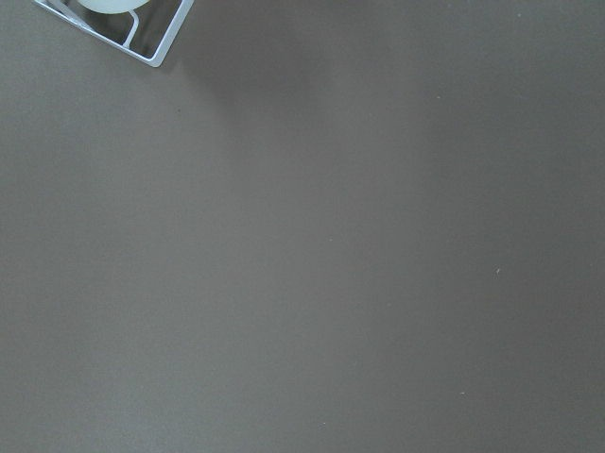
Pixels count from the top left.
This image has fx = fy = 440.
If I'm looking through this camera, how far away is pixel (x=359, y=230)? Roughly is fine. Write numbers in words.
thirty-five centimetres
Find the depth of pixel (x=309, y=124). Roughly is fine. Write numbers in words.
thirty-five centimetres
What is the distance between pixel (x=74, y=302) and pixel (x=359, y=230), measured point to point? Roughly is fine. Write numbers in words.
twenty-four centimetres
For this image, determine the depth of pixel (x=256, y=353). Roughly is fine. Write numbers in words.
thirty-five centimetres
